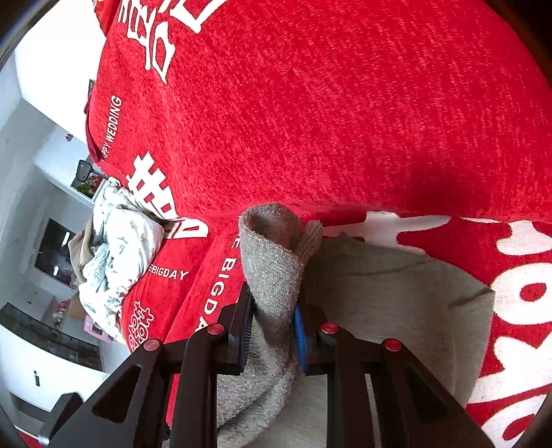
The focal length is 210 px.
(1) How much distance lies between the spot at column 204, row 207 and the spot at column 171, row 281, point to point (millimeters)? Roughly is fine.
Solution: About 266 mm
(2) Which is farther away in this picture, the spot at column 399, row 152 or the crumpled white floral-print garment at column 117, row 255?
Solution: The crumpled white floral-print garment at column 117, row 255
(3) Depth-wise, the spot at column 204, row 207 or the spot at column 298, row 346: which comes first?
Solution: The spot at column 298, row 346
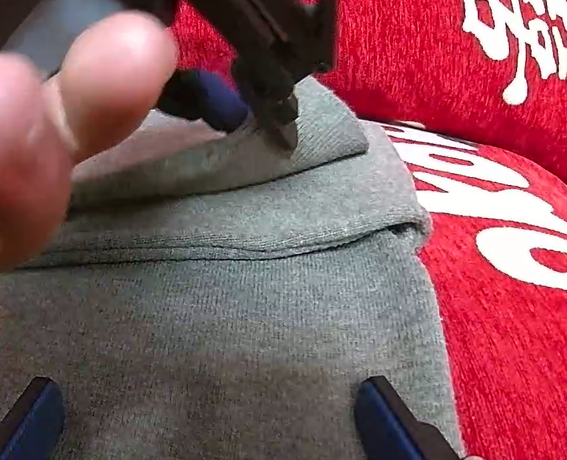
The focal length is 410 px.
(4) How much distance lies between the sleeve at column 216, row 152 and the spot at column 228, row 278, point to point (millimeters)? Roughly is fine.
Solution: About 54 mm
(5) Which is farther away in this picture, the grey knitted garment at column 216, row 352 or the sleeve at column 216, row 152?
Solution: The sleeve
(6) Depth-wise, the spot at column 228, row 278 or the spot at column 434, row 170: which comes first?
Solution: The spot at column 228, row 278
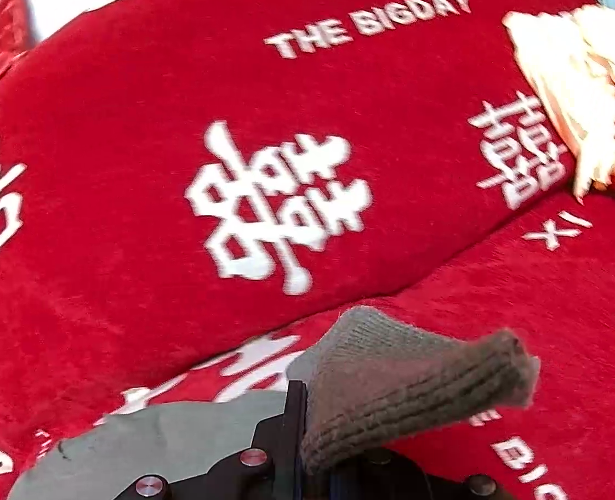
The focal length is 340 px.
(7) How much distance lies between the spot at column 139, row 448 and the red blanket at column 156, row 96, point to point (millimeters)? Roughly is fine.
Solution: About 408 mm
(8) Which is farther away in this picture, the red blanket at column 156, row 96 or the spot at column 319, row 470?
Solution: The red blanket at column 156, row 96
